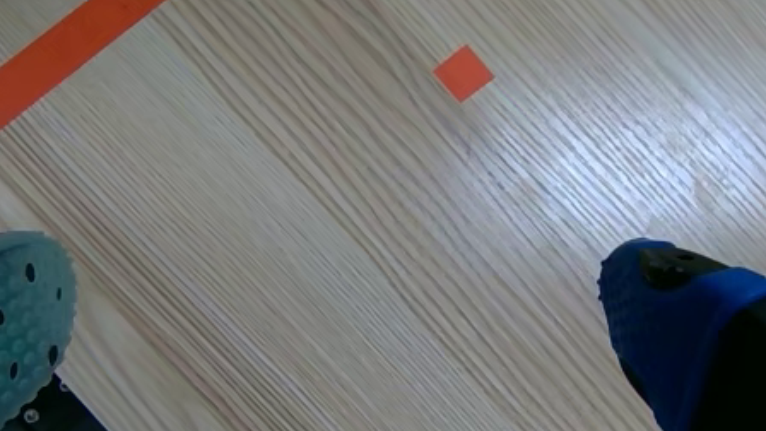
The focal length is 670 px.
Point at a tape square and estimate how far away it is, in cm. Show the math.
Location: (462, 70)
Opposite edges: (445, 88), (481, 59)
Span in pixels = √((481 − 445)² + (88 − 59)²) = 46 px
Physical span ≈ 2.1 cm
Distance from the camera = focal length × physical span / span in pixels = 670 × 2.1 / 46 = 30.6 cm
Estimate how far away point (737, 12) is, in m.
0.316
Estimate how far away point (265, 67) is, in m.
0.284
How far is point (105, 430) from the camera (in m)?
0.277
